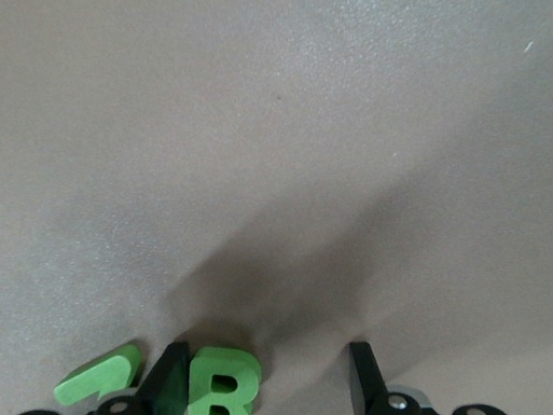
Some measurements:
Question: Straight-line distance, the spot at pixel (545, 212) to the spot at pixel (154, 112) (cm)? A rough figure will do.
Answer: I'd say 14 centimeters.

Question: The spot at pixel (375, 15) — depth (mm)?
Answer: 131 millimeters or so.

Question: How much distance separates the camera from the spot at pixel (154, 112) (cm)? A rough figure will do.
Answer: Somewhere near 14 centimeters.

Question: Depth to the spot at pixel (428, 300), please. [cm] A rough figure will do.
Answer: The camera is 14 centimeters from the spot at pixel (428, 300).

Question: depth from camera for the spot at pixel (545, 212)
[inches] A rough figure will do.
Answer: Estimated at 5 inches.

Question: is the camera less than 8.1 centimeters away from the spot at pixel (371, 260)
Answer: No

